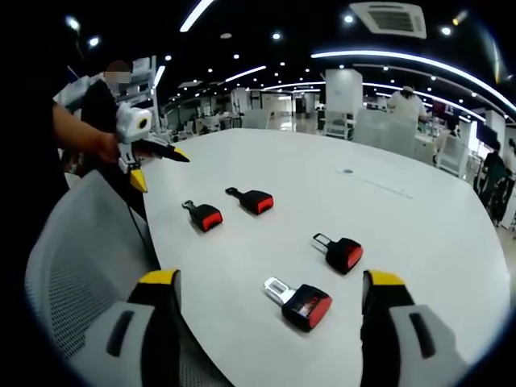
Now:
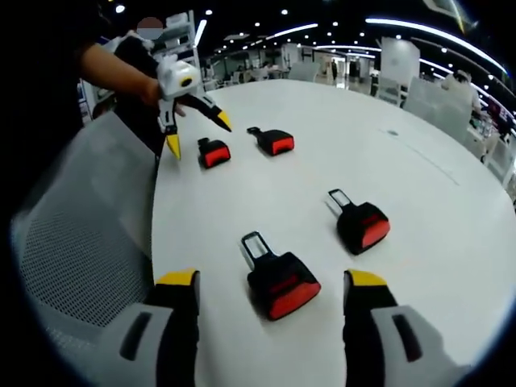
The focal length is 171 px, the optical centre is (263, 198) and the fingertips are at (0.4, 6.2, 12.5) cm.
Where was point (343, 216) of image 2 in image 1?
[328, 252]
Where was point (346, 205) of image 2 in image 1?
[328, 243]
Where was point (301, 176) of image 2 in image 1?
[287, 228]
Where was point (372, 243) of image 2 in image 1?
[354, 264]
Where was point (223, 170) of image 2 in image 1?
[220, 232]
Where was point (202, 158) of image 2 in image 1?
[199, 223]
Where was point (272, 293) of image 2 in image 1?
[303, 313]
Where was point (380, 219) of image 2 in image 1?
[355, 247]
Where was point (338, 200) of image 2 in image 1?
[321, 241]
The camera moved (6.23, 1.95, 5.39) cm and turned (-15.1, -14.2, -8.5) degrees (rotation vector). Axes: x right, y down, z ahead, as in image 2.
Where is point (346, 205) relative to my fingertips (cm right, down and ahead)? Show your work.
Same point in image 1: (328, 243)
Lens distortion: small
Corrected for the turn = (328, 243) rotated by (15.1, 14.2, 8.5) degrees = (373, 213)
Shift in x = 373 − 346 = 27 px
Pixels from centre = 373 − 263 = 110 px
Depth = (focal length × move right − pixels from centre × move ahead) / shift = (171 × 6.23 − 110 × 5.39) / 27 = (1065.33 − 592.9) / 27 = 472.43 / 27 = 17.5 cm
Right of the camera ≈ 9.2 cm
Down from the camera ≈ 0.8 cm
From the fingertips = (right, down, depth) − fingertips = (9.2, 0.8, 17.5) − (0.4, 6.2, 12.5) = (8.8, -5.4, 5.0) cm
Between the fingers? no
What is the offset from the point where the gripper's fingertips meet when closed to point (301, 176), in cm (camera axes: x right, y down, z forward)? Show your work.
Same point in image 1: (287, 228)
Lens distortion: small
Corrected for the turn = (287, 228) rotated by (15.1, 14.2, 8.5) degrees = (330, 190)
Shift in x = 330 − 301 = 29 px
Pixels from centre = 330 − 263 = 67 px
Depth = (focal length × move right − pixels from centre × move ahead) / shift = (171 × 6.23 − 67 × 5.39) / 29 = (1065.33 − 361.13) / 29 = 704.2 / 29 = 24.3 cm
Right of the camera ≈ 5.6 cm
Down from the camera ≈ -3.1 cm
From the fingertips = (right, down, depth) − fingertips = (5.6, -3.1, 24.3) − (0.4, 6.2, 12.5) = (5.2, -9.3, 11.8) cm
Between the fingers? no
